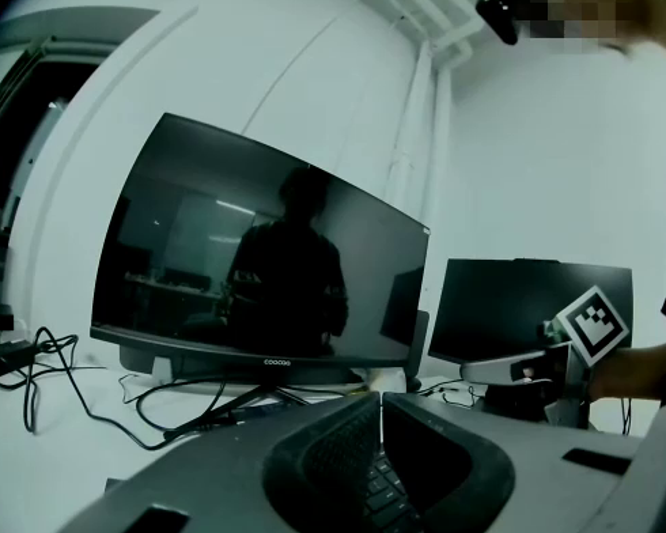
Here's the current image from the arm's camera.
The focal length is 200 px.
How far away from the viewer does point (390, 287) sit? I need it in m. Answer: 0.434 meters
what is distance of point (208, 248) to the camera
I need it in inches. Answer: 11.9 inches
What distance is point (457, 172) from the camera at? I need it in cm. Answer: 81.6 centimeters
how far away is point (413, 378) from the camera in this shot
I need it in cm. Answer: 55.6 centimeters
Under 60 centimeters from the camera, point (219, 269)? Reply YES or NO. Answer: YES
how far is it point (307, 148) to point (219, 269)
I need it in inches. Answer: 20.0 inches
